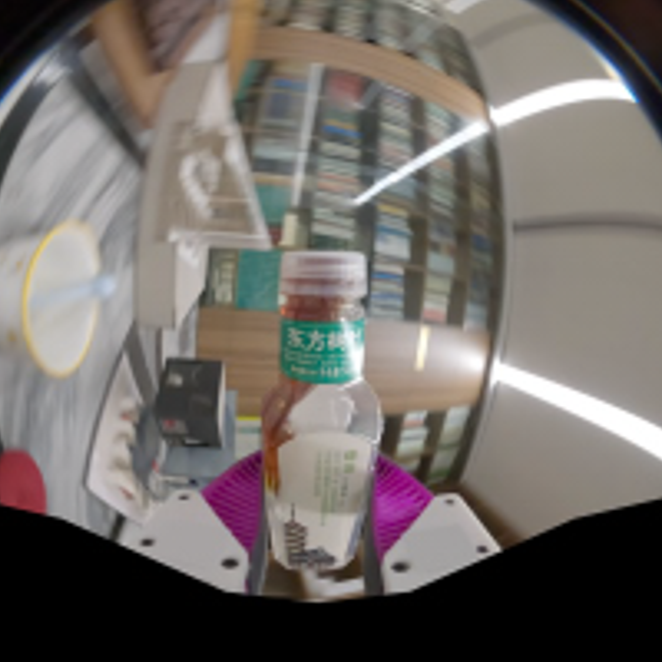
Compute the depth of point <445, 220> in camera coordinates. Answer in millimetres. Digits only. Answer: 2280
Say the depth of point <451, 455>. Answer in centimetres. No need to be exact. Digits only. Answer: 273
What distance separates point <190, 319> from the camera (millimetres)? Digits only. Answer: 1001
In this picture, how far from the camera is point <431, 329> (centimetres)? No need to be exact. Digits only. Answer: 238
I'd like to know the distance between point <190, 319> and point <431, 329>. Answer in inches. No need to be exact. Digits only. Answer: 77
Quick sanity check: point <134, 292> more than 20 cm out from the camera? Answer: Yes.
